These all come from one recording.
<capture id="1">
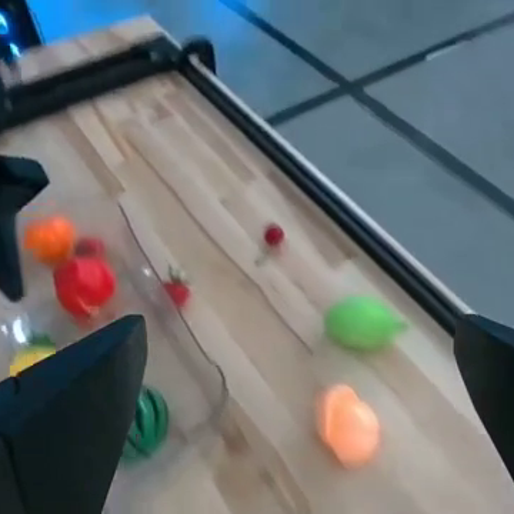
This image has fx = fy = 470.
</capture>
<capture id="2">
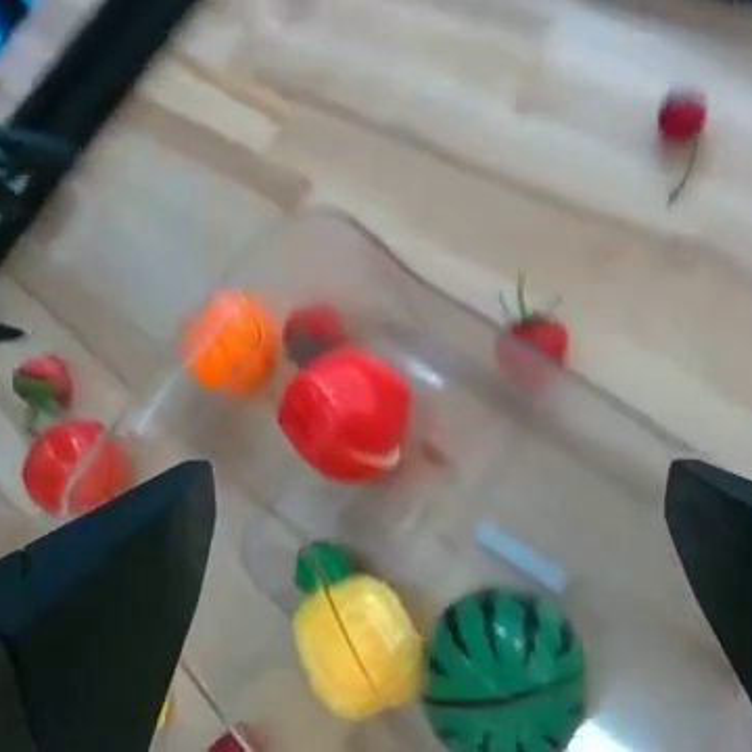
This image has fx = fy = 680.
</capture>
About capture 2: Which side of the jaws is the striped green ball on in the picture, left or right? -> right
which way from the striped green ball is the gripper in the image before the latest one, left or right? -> right
